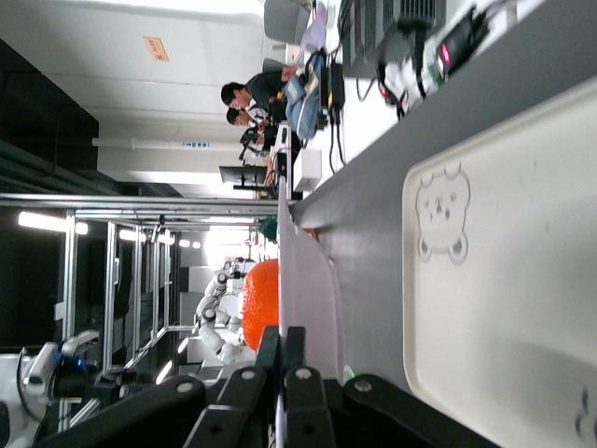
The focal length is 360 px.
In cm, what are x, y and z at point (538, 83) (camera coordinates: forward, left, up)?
(26.3, -17.5, 10.4)

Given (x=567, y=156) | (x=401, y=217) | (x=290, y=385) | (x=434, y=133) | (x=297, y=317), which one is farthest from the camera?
(x=401, y=217)

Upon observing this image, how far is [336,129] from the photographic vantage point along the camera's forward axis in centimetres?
92.6

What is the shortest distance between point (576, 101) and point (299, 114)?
40.37 inches

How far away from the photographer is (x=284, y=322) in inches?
6.18

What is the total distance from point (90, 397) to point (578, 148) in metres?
0.885

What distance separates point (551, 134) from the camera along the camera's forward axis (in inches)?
9.71

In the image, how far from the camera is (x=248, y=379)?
0.115 m

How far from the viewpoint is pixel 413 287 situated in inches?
17.74

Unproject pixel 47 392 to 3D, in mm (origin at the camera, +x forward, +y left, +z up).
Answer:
(725, 516, -339)

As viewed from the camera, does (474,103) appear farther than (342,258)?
No

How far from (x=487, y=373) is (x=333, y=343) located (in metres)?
0.211

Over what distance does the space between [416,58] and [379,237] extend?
0.269 m

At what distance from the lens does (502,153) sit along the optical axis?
296 mm

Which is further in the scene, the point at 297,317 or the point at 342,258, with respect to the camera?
the point at 342,258

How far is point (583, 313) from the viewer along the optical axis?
22.3cm

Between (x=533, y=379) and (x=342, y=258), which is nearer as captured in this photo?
(x=533, y=379)

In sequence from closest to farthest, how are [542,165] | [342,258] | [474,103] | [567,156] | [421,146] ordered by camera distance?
[567,156], [542,165], [474,103], [421,146], [342,258]

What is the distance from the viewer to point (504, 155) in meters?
0.293

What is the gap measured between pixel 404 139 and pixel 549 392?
0.342 meters

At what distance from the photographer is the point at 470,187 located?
339mm

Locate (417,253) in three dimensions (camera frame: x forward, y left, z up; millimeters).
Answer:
(443, -142, -34)

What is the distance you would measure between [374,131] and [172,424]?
2.028ft
